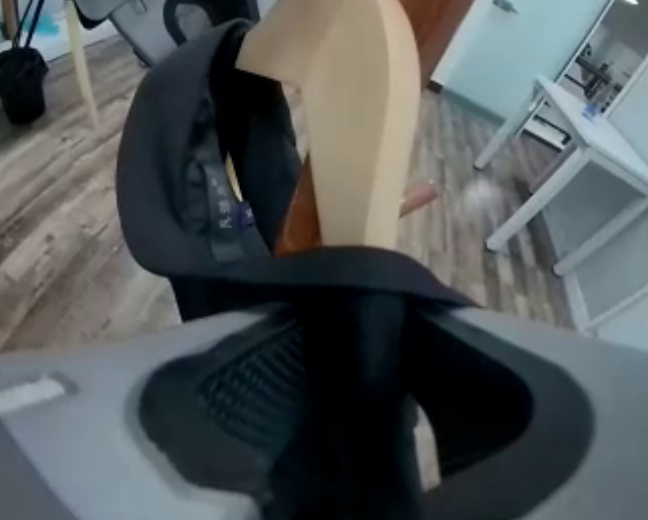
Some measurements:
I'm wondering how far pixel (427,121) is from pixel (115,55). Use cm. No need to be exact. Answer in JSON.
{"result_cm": 224}
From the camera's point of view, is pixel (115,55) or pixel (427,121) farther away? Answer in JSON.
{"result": "pixel (427,121)"}
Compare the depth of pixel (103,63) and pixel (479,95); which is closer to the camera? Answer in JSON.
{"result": "pixel (103,63)"}
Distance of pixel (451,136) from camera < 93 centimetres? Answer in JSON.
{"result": false}
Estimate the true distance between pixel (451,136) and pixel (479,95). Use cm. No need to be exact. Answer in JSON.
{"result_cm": 71}
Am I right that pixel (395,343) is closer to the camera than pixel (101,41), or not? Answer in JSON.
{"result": true}
